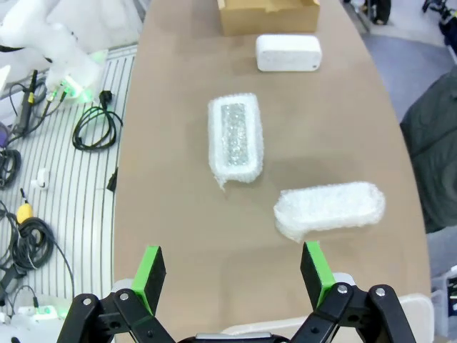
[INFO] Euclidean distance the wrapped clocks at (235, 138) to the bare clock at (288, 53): 23 cm
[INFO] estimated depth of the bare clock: 48 cm
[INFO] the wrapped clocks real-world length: 15 cm
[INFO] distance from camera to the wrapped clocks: 42 cm
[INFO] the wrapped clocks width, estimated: 9 cm
